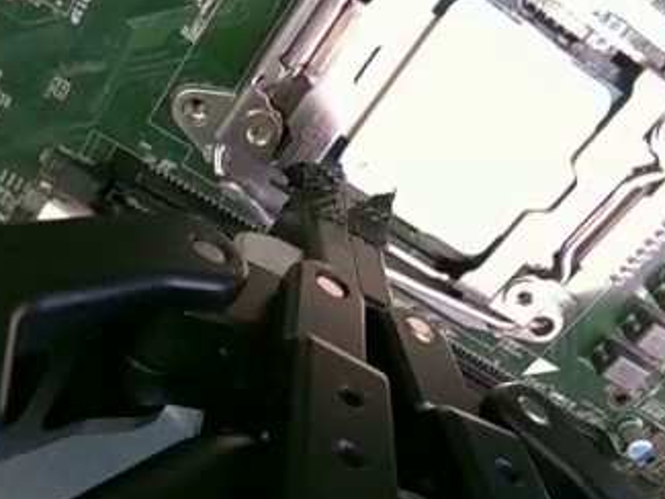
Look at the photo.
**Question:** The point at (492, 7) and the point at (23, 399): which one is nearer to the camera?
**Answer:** the point at (23, 399)

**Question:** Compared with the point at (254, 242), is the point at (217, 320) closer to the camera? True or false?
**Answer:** true

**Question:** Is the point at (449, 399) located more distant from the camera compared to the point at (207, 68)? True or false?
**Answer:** false

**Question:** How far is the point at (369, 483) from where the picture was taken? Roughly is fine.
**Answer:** approx. 0.08 m

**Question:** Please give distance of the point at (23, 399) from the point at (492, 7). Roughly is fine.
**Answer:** approx. 0.11 m

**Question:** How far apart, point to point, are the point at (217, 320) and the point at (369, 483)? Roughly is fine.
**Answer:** approx. 0.04 m

